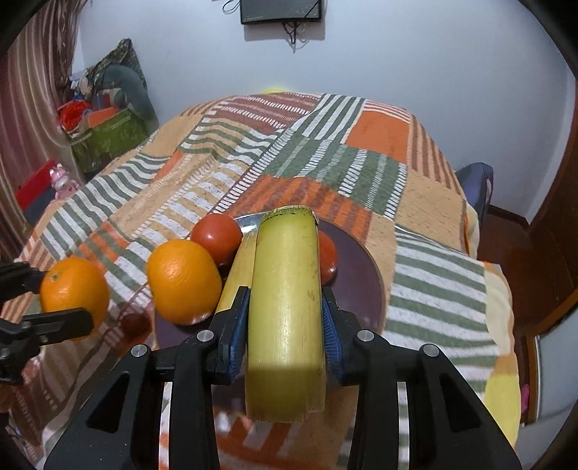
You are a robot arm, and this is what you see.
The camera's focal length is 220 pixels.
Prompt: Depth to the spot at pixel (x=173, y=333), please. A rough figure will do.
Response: 158 millimeters

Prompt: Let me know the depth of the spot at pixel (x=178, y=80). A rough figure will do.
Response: 1015 millimeters

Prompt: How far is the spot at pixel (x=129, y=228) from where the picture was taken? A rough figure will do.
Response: 263 millimeters

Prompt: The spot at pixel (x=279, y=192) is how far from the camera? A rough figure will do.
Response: 270 millimeters

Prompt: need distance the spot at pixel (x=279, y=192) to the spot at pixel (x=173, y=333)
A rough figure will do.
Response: 197 millimeters

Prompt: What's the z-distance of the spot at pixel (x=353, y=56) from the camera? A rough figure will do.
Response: 785 millimeters

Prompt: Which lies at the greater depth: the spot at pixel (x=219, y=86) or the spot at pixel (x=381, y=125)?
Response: the spot at pixel (x=219, y=86)

